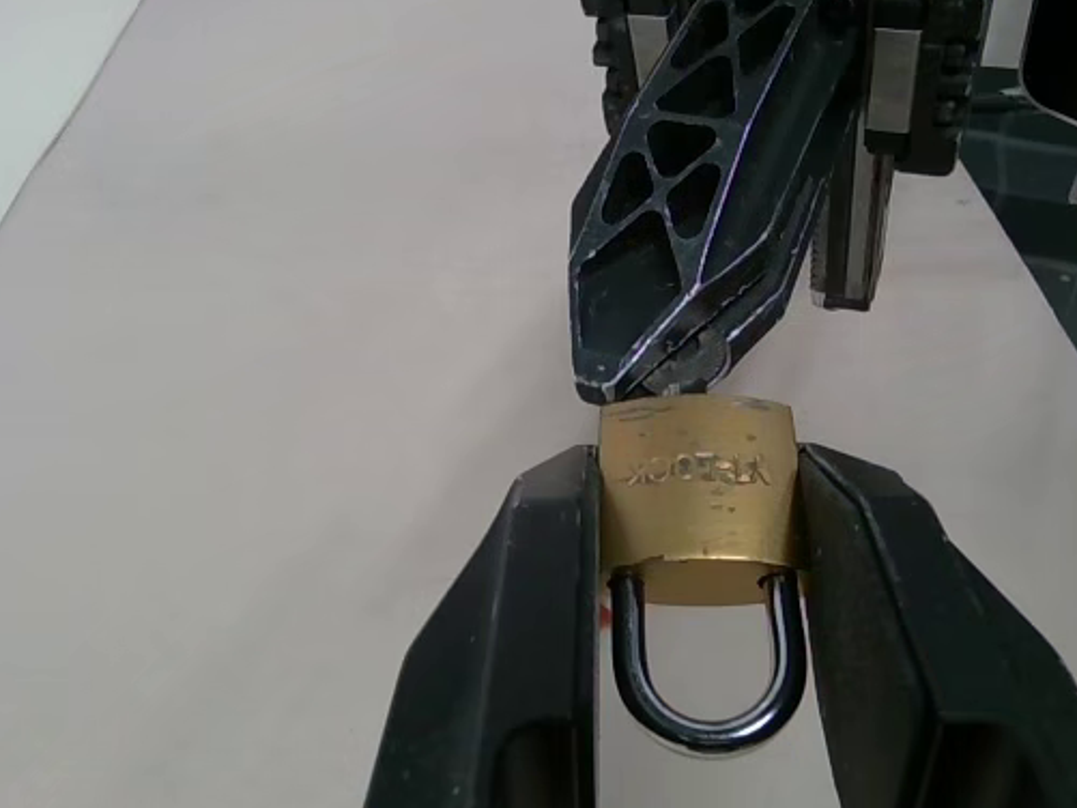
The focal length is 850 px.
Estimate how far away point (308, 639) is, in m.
0.20
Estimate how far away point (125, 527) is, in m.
0.22
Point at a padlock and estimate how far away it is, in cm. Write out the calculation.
Location: (697, 467)
Endpoints: (694, 395), (709, 754)
Apparent span = sqrt((709 - 694)**2 + (754 - 395)**2) = 359 px
Physical span ~ 3.7 cm
Distance from the camera = focal length * physical span / apparent span = 850 * 3.7 / 359 = 8.8 cm
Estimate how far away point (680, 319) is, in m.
0.10
